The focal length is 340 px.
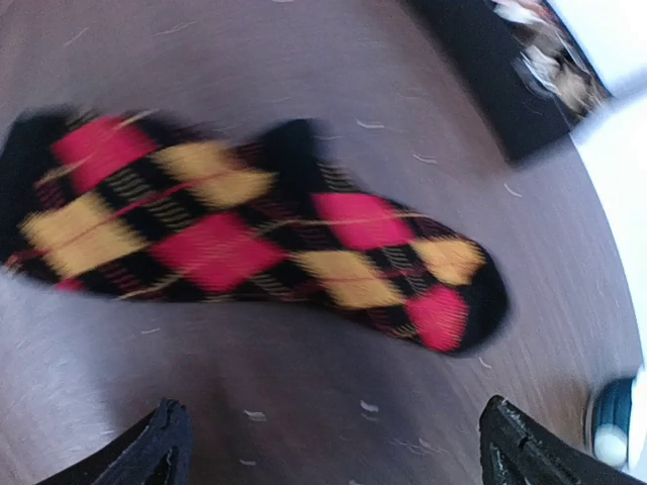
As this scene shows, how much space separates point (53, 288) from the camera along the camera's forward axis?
0.115m

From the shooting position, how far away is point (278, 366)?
153mm

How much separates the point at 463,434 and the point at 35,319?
249 millimetres

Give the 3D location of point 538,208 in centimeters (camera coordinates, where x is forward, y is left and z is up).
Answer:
(30.4, -21.4, 3.3)

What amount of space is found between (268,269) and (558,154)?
0.423 meters

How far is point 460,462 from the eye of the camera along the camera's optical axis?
183 mm

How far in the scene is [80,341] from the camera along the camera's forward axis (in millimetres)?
115

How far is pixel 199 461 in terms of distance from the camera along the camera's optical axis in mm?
123

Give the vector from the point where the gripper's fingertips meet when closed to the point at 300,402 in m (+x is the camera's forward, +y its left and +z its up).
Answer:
(0.060, 0.015, -0.023)

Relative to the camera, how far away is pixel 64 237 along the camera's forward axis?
11.5 centimetres

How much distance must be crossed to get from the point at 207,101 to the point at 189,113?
1.4 centimetres

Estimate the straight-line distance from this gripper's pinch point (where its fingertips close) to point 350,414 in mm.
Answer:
79

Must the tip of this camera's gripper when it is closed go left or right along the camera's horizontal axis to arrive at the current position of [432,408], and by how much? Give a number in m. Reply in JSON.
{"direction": "right", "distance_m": 0.061}

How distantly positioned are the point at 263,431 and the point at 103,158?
5.60 inches

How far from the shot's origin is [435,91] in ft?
0.890

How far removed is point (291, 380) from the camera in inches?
6.06

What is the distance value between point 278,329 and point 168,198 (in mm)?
78

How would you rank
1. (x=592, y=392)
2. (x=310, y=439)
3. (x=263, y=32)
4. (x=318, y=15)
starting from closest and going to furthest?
(x=310, y=439)
(x=263, y=32)
(x=318, y=15)
(x=592, y=392)

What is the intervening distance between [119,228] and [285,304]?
0.084m

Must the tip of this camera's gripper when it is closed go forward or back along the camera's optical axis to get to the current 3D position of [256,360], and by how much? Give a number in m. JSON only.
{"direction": "forward", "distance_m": 0.057}

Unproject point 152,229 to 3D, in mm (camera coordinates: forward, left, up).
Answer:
(131, 74, 4)

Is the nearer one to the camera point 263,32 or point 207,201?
point 207,201

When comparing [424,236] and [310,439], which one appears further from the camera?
[424,236]

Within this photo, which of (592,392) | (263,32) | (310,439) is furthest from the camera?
(592,392)

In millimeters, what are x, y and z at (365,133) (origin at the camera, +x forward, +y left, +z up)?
(217, -24, 70)

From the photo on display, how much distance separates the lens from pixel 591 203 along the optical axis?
401mm

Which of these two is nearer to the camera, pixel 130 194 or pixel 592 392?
pixel 130 194
